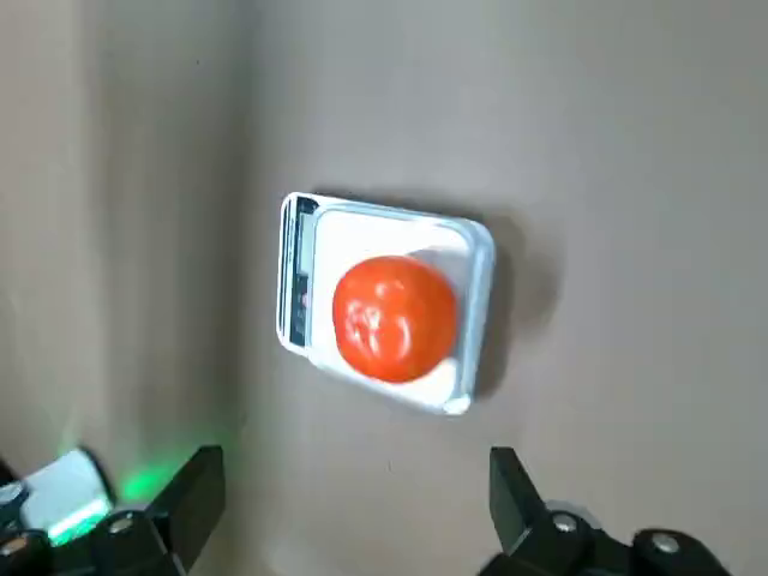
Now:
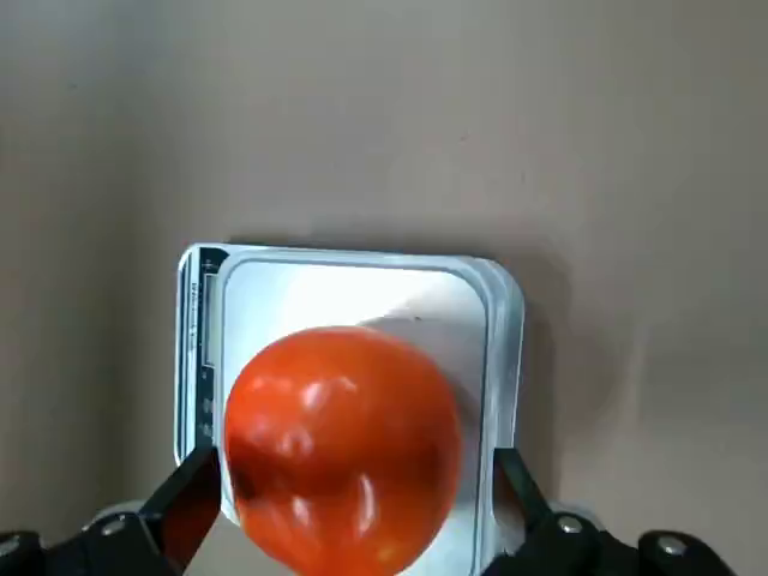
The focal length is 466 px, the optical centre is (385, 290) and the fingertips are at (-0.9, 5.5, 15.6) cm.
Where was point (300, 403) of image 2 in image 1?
[375, 294]
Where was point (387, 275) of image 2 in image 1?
[417, 227]
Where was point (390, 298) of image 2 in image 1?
[420, 240]
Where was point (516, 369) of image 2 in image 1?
[488, 287]
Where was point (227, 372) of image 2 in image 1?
[316, 278]
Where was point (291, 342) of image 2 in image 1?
[370, 262]
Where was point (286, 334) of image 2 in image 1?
[367, 258]
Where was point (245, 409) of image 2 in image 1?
[346, 296]
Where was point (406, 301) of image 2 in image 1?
[429, 244]
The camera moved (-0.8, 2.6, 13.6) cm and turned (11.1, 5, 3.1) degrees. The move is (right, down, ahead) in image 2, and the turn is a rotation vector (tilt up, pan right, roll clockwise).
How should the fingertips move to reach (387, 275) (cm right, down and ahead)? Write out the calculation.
In image 1: (417, 227)
Lens distortion: small
Without the rotation = (417, 227) rotated by (-11.1, -5, -3.1) degrees = (375, 317)
Parallax in y = 317 - 275 = 42 px
Pixels from centre = 317 - 290 = 27 px
Depth = (focal length * move down - pixels from centre * move ahead) / parallax = (466 * 2.6 - 27 * 13.6) / 42 = (1211.6 - 367.2) / 42 = 844.4 / 42 = 20.1 cm
Right of the camera = (x - centre x) * depth / focal length = (387 - 385) * 20.1 / 466 = 0.1 cm
Down from the camera = (y - centre y) * depth / focal length = (275 - 290) * 20.1 / 466 = -0.6 cm
Offset = (right, down, depth) - fingertips = (0.1, -0.6, 20.1) - (-0.9, 5.5, 15.6) = (1.0, -6.1, 4.5) cm
Between the fingers? no
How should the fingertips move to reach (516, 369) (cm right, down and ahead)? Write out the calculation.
In image 1: (488, 287)
Lens distortion: small
Without the rotation = (488, 287) rotated by (-11.1, -5, -3.1) degrees = (449, 373)
Parallax in x = 449 - 516 = -67 px
Pixels from centre = 449 - 385 = 64 px
Depth = (focal length * move right - pixels from centre * move ahead) / parallax = (466 * (-0.8) - 64 * 13.6) / (-67) = (-372.8 - 870.4) / (-67) = -1243.2 / (-67) = 18.6 cm
Right of the camera = (x - centre x) * depth / focal length = (516 - 385) * 18.6 / 466 = 5.2 cm
Down from the camera = (y - centre y) * depth / focal length = (369 - 290) * 18.6 / 466 = 3.2 cm
Offset = (right, down, depth) - fingertips = (5.2, 3.2, 18.6) - (-0.9, 5.5, 15.6) = (6.1, -2.3, 3.0) cm
Between the fingers? no
